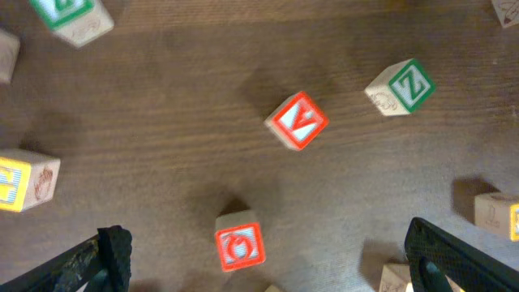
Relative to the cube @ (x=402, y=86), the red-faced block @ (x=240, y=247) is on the left in the image.
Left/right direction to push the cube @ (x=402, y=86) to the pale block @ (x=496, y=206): right.
